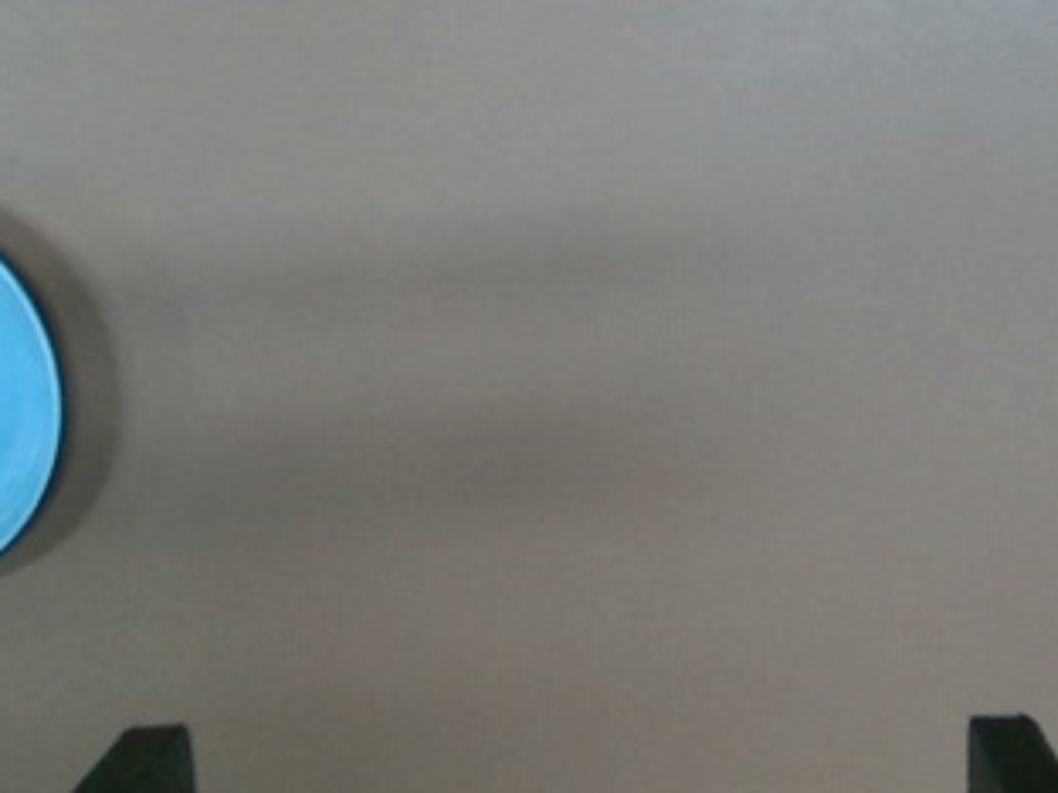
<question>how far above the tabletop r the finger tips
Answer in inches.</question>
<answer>17.5</answer>
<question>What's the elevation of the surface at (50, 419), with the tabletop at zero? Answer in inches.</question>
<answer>0.8</answer>
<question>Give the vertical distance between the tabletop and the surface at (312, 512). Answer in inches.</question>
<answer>0.0</answer>
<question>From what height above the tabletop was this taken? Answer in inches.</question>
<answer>23.5</answer>
